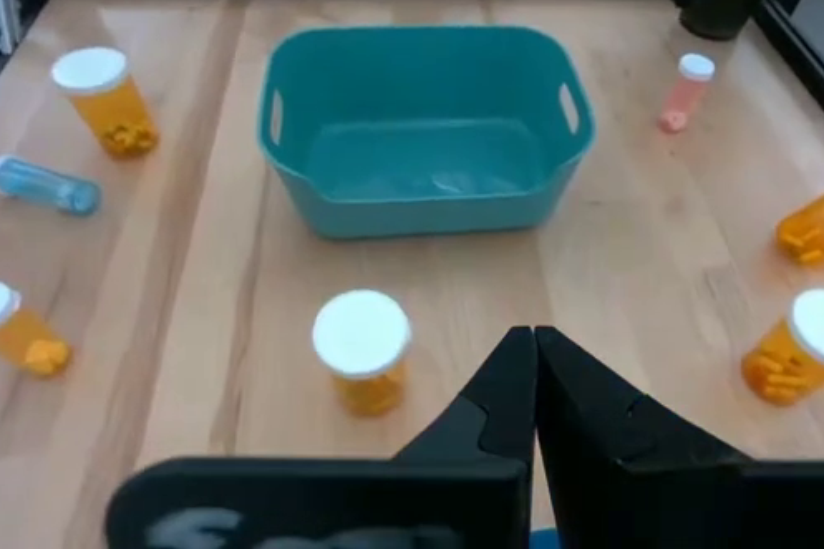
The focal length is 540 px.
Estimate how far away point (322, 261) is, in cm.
35.4
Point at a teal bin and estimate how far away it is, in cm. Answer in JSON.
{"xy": [426, 135], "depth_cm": 43.1}
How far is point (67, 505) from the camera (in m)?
0.258
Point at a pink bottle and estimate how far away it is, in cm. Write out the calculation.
Pixel: (695, 63)
Edge pixels: (674, 131), (701, 54)
Span in the image = √((701 − 674)² + (131 − 54)²) = 82 px
Physical span ≈ 6.4 cm
Depth = focal length × physical span / span in the image = 540 × 6.4 / 82 = 42.1 cm
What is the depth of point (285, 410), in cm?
29.4
